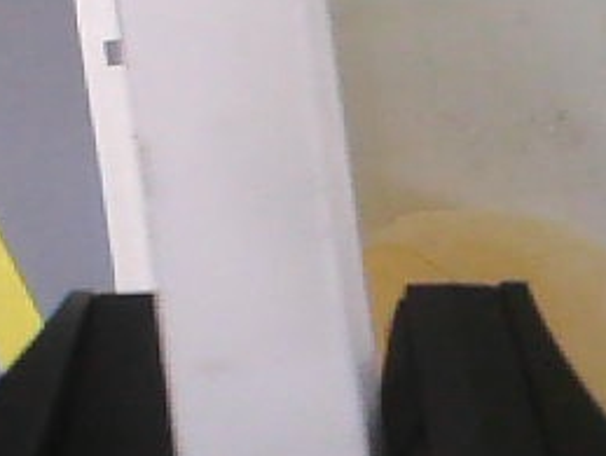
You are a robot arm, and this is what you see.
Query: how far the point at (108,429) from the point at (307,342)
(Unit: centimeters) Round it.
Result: 2 centimeters.
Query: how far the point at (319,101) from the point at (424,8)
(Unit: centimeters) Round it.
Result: 26 centimeters.
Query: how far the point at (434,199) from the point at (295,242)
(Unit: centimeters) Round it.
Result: 25 centimeters.
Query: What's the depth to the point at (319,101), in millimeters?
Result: 90 millimeters.
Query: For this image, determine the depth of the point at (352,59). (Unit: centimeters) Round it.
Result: 34 centimeters.
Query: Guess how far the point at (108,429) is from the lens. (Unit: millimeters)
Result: 93 millimeters.
